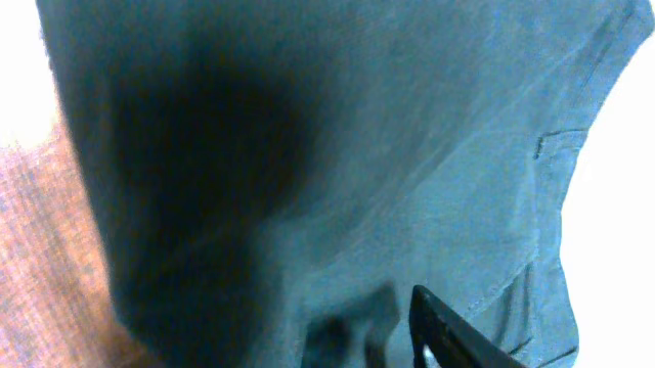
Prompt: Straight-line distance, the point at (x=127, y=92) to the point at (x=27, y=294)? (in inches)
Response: approximately 1.9 inches

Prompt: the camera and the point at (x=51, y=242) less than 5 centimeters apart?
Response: no

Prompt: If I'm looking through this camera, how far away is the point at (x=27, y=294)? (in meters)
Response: approximately 0.069 meters

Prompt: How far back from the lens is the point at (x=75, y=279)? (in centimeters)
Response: approximately 7.4 centimeters

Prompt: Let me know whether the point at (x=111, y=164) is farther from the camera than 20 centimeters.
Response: no

